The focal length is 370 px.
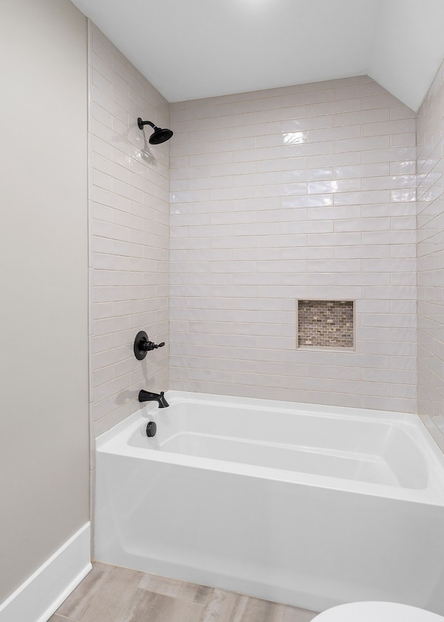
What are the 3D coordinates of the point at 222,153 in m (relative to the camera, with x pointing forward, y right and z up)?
(2.62, 0.00, 1.10)

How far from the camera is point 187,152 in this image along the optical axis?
8.84 ft

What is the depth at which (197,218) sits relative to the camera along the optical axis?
269 cm

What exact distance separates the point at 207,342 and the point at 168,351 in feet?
1.01

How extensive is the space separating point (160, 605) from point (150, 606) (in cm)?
4

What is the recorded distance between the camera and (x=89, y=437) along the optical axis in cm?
189

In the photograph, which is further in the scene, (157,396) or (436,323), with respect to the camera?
(157,396)

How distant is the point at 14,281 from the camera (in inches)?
56.3

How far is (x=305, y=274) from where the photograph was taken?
8.13 ft

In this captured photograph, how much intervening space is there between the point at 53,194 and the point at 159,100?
1.37m

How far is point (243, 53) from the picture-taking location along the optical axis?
2154mm

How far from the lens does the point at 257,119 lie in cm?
254

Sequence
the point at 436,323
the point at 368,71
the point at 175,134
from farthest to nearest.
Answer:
the point at 175,134
the point at 368,71
the point at 436,323

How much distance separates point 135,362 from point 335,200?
1.62m

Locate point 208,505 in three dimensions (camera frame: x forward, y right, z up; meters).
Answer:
(1.72, -0.06, -0.89)

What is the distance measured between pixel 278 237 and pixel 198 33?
122 centimetres

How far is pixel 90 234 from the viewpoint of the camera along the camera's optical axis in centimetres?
186

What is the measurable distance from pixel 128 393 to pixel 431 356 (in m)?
1.67

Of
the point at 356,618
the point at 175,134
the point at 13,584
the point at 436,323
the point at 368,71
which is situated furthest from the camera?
the point at 175,134

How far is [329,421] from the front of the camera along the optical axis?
7.85 ft

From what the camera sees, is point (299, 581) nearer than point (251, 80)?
Yes

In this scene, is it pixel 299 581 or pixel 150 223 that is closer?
pixel 299 581

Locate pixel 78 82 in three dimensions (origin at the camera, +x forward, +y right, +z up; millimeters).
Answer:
(1780, -684, 1087)
